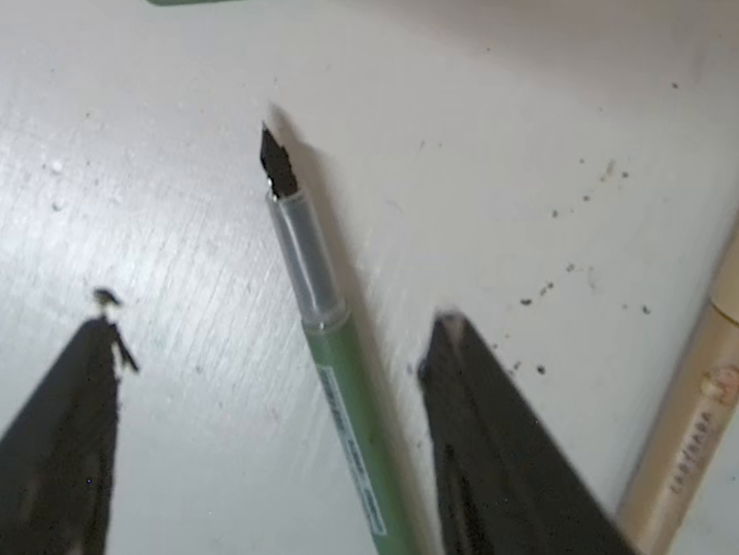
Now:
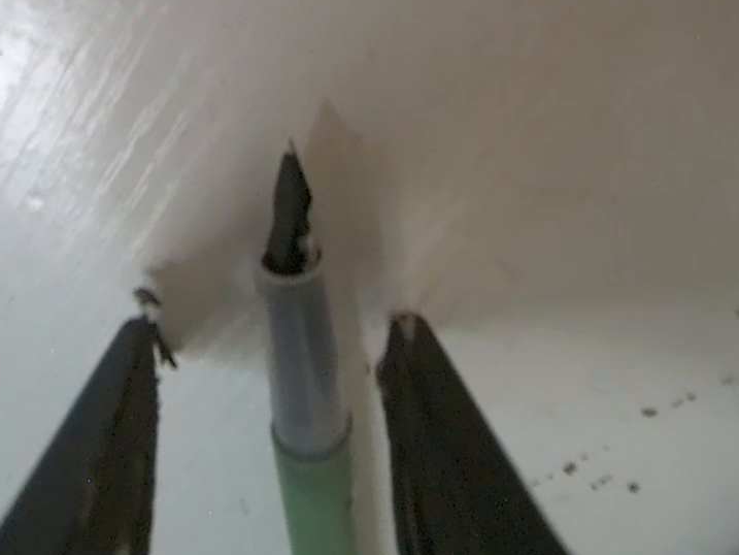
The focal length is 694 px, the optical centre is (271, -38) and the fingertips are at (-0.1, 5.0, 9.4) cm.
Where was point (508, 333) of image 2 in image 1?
[414, 250]
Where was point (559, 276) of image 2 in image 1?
[431, 204]
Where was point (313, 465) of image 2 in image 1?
[328, 332]
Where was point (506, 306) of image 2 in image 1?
[407, 231]
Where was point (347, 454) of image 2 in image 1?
[351, 324]
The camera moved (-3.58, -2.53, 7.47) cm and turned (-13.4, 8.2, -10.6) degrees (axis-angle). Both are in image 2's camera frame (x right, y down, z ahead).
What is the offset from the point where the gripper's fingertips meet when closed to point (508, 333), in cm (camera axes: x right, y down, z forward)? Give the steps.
Same point in image 1: (414, 250)
Lens distortion: small
With the camera's turn undone = (414, 250) rotated by (13.4, -8.2, 10.6) degrees = (270, 82)
Parallax in y = 82 - 333 = -251 px
Pixels from centre = 82 - (-38) = 120 px
Depth = (focal length * move down - pixels from centre * move ahead) / parallax = (694 * (-2.53) - 120 * 7.47) / (-251) = (-1755.82 - 896.4) / (-251) = -2652.22 / (-251) = 10.6 cm
Right of the camera ≈ 3.6 cm
Down from the camera ≈ 5.3 cm
Offset = (right, down, depth) - fingertips = (3.6, 5.3, 10.6) - (-0.1, 5.0, 9.4) = (3.7, 0.3, 1.2) cm
Would the fingertips close on that exact spot? maybe
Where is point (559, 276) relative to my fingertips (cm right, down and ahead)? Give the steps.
Same point in image 1: (431, 204)
Lens distortion: small
With the camera's turn undone = (431, 204) rotated by (13.4, -8.2, 10.6) degrees = (294, 45)
Parallax in x = 294 - 559 = -265 px
Pixels from centre = 294 - 271 = 23 px
Depth = (focal length * move right - pixels from centre * move ahead) / parallax = (694 * (-3.58) - 23 * 7.47) / (-265) = (-2484.52 - 171.81) / (-265) = -2656.33 / (-265) = 10.0 cm
Right of the camera ≈ 4.1 cm
Down from the camera ≈ 4.2 cm
Offset = (right, down, depth) - fingertips = (4.1, 4.2, 10.0) - (-0.1, 5.0, 9.4) = (4.2, -0.8, 0.6) cm
Would the fingertips close on that exact spot? maybe
